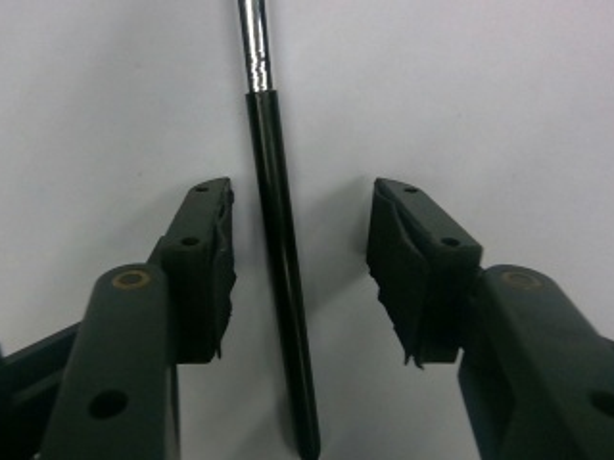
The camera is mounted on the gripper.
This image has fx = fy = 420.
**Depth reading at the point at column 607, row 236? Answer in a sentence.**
The camera is 123 millimetres from the point at column 607, row 236.

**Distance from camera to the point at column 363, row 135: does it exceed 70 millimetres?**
Yes.

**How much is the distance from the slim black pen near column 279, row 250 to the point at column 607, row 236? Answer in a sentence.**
It comes to 93 millimetres.

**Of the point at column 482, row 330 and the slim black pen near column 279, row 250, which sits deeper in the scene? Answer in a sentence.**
The more distant is the slim black pen near column 279, row 250.

